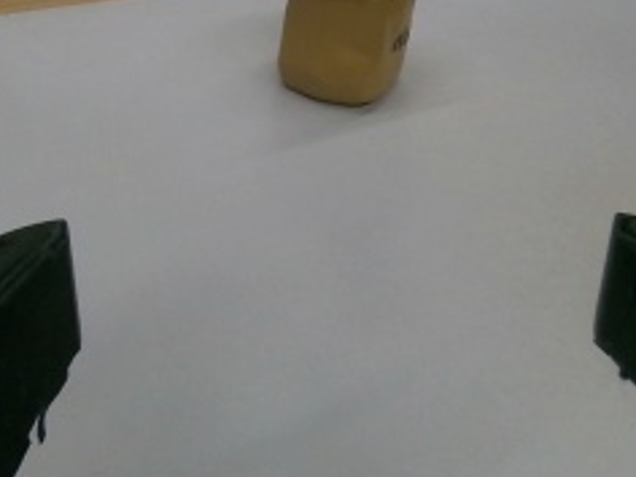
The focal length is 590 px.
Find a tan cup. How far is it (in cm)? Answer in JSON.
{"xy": [348, 14], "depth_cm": 29.1}
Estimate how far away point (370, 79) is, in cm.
30.9
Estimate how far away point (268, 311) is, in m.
0.211
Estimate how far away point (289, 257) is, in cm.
23.3
